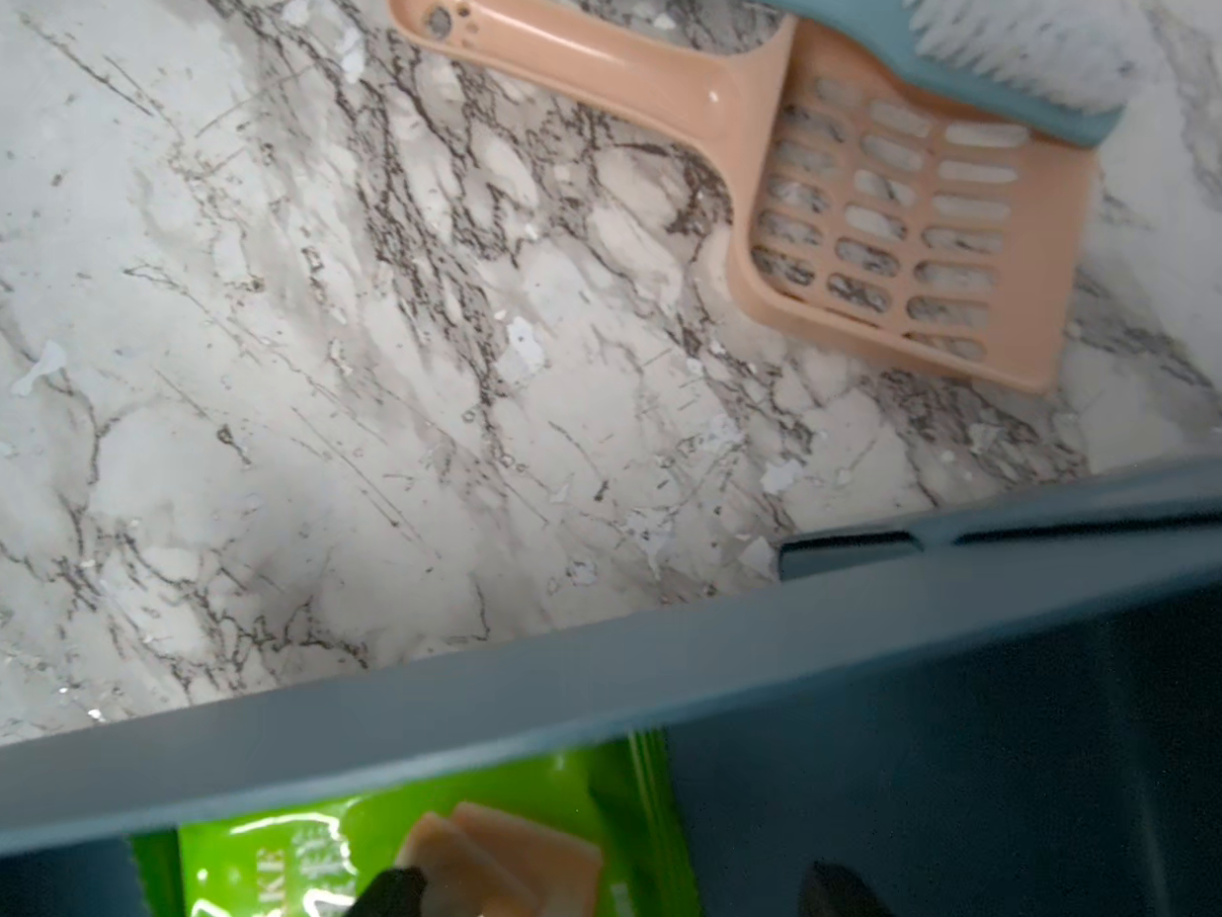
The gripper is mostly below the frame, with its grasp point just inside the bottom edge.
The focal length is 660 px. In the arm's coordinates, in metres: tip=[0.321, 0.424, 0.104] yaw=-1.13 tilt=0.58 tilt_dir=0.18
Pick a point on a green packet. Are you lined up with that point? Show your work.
Green packet: pixel (253, 883)
Where the gripper would land: (600, 911)
Offset right in the image ≈ -0.050 m
Offset up in the image ≈ 0.005 m
Image right, in the arm's axes = (cos(yaw), sin(yaw)) = (cos(-1.13), sin(-1.13)) = (0.427, -0.904)
Image up, in the arm's axes = (-sin(yaw), cos(yaw)) = (0.904, 0.427)
Move = offset right × image right + offset up × image up = -0.050 × (0.427, -0.904) + 0.005 × (0.904, 0.427) = (-0.017, 0.047) m
New position = tip + move = (0.321, 0.424) + (-0.017, 0.047) = (0.304, 0.471) m
Length of the move = √((-0.017)² + 0.047²) = 0.050 m
Lined up (within 0.02 m)? 0.050 ≥ 0.02, so no
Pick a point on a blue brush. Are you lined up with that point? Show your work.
Blue brush: pixel (964, 24)
Where the gripper would land: (600, 911)
Offset right in the image ≈ 0.101 m
Offset up in the image ≈ 0.180 m
Image right, in the arm's axes = (cos(yaw), sin(yaw)) = (cos(-1.13), sin(-1.13)) = (0.427, -0.904)
Image up, in the arm's axes = (-sin(yaw), cos(yaw)) = (0.904, 0.427)
Move = offset right × image right + offset up × image up = 0.101 × (0.427, -0.904) + 0.180 × (0.904, 0.427) = (0.206, -0.014) m
New position = tip + move = (0.321, 0.424) + (0.206, -0.014) = (0.527, 0.410) m
Length of the move = √(0.206² + (-0.014)²) = 0.206 m
Lined up (within 0.02 m)? 0.206 ≥ 0.02, so no
